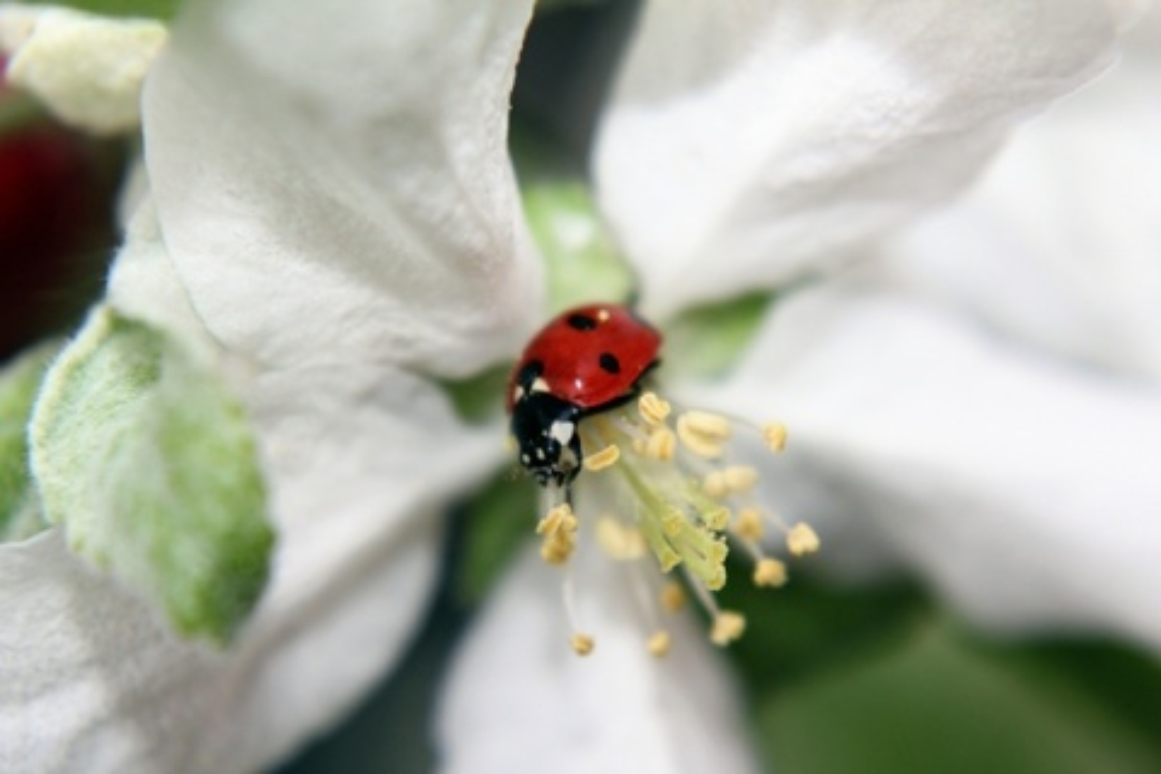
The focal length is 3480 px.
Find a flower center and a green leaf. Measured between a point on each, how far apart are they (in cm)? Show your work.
Flower center: pixel (671, 509), depth ~ 12.6 cm
Green leaf: pixel (153, 472), depth ~ 10.9 cm
Offset across the image ~ 1.7 cm
Depth offset = 12.6 - 10.9 = 1.7 cm
Distance = sqrt(offset across the image**2 + depth offset**2) = sqrt(1.7**2 + 1.7**2) = 2.4 cm
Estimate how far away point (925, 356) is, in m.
0.138
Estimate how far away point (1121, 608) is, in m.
0.138
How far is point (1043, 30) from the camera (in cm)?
11.7
